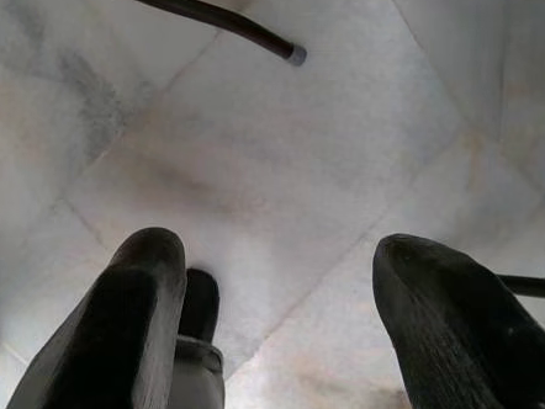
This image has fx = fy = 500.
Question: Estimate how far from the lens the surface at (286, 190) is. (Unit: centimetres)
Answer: approx. 64.9 centimetres

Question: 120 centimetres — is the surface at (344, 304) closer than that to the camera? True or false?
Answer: true

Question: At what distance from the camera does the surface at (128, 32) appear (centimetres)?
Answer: approx. 63.6 centimetres

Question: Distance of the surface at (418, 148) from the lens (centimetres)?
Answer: approx. 66.5 centimetres

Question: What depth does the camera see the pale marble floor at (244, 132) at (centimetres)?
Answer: approx. 64.8 centimetres

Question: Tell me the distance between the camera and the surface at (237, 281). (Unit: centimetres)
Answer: approx. 64.2 centimetres

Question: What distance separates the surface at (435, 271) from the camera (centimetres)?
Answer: approx. 7.8 centimetres

